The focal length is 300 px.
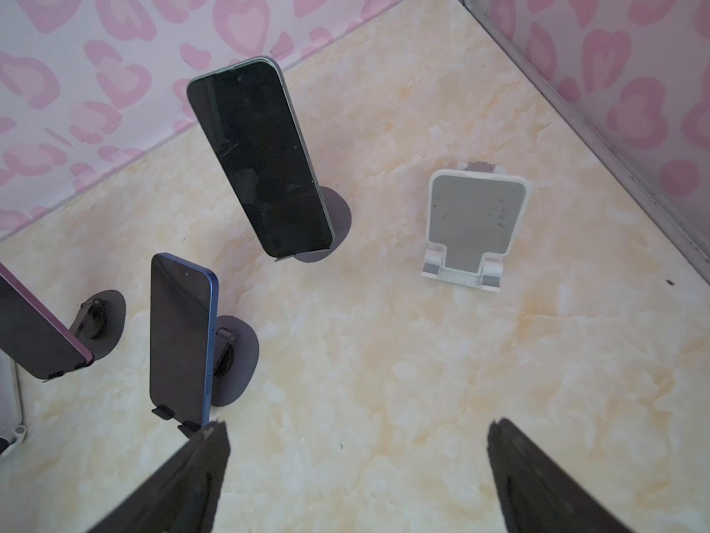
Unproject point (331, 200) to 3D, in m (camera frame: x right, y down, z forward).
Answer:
(-0.027, -0.070, 0.341)

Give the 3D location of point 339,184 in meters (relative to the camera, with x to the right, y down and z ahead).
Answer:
(-0.018, -0.088, 0.345)

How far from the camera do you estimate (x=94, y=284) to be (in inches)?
15.72

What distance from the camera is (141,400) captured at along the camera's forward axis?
32.6 cm

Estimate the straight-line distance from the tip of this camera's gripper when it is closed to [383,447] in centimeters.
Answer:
18.5

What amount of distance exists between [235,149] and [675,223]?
407 millimetres

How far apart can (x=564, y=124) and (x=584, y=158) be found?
0.041 metres

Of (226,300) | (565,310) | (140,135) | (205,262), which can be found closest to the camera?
(565,310)

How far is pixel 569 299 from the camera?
0.819ft

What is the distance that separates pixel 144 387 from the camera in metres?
0.330

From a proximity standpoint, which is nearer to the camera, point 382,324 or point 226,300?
point 382,324

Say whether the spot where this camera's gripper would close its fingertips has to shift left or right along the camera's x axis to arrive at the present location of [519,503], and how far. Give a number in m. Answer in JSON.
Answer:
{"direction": "right", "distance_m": 0.044}

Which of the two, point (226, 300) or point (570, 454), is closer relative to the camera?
point (570, 454)

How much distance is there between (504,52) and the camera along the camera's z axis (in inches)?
13.44

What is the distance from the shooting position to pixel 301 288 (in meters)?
0.318

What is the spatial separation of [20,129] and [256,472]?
51.7cm

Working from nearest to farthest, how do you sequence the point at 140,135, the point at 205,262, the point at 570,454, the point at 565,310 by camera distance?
the point at 570,454
the point at 565,310
the point at 205,262
the point at 140,135

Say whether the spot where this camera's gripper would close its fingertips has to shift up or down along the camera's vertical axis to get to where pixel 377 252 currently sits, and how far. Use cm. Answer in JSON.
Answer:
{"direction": "up", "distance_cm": 6.4}

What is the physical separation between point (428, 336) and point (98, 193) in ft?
1.707

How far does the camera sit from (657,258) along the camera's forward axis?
0.794 ft

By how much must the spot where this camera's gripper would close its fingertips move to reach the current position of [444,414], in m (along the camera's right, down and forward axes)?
(0.075, 0.065, 0.154)

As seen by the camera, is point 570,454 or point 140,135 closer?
point 570,454

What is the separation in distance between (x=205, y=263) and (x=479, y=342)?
312mm

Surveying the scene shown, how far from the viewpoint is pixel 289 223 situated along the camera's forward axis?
267mm

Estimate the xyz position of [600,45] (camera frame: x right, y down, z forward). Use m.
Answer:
(0.244, -0.206, 0.298)

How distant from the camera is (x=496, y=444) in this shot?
89mm

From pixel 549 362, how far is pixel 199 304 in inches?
11.29
